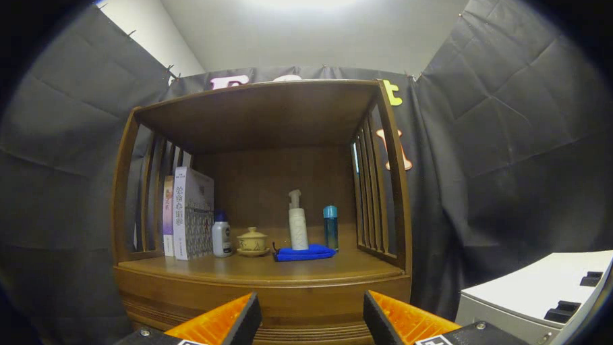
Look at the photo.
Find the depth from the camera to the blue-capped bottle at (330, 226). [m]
~0.548 m
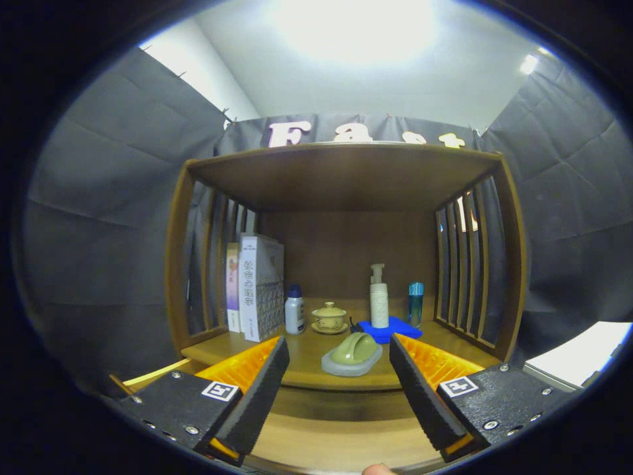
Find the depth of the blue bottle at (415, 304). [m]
~0.452 m
